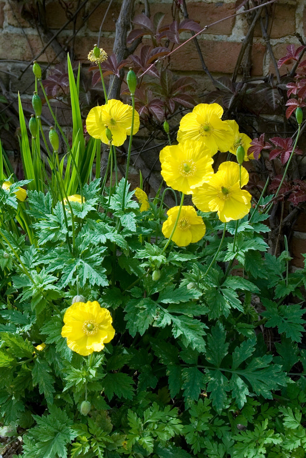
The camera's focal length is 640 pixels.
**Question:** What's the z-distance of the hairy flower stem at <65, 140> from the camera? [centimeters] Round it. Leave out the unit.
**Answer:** 74

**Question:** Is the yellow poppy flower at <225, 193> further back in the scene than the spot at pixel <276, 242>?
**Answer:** No.

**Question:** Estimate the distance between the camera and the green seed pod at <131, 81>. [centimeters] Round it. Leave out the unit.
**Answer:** 70

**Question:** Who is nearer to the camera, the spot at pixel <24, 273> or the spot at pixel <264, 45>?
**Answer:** spot at pixel <24, 273>

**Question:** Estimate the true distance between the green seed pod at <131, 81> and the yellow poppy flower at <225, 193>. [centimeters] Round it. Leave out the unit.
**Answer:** 16

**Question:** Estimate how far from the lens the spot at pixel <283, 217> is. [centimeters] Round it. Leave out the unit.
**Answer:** 109

